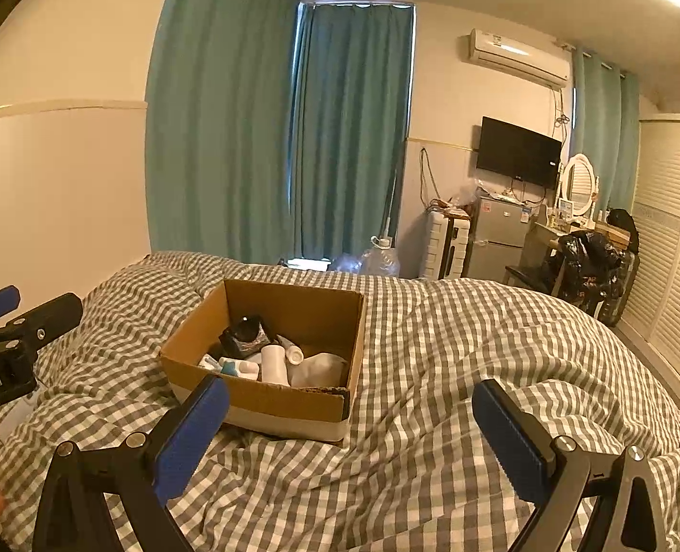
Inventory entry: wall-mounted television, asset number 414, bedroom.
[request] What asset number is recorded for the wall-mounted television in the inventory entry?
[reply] The recorded asset number for the television is 414.
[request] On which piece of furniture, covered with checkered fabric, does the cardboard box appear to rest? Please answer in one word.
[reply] Bed
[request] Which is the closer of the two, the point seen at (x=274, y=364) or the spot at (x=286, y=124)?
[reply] Going with the point seen at (x=274, y=364).
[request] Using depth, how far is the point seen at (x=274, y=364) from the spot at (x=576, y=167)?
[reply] About 265.9cm apart.
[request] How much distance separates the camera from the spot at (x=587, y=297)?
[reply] Roughly 105.5cm.
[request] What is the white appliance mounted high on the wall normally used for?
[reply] Cooling or heating the room
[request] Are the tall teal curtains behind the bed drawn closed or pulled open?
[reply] Drawn closed
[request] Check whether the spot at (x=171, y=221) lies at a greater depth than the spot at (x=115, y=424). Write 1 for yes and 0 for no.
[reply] 1
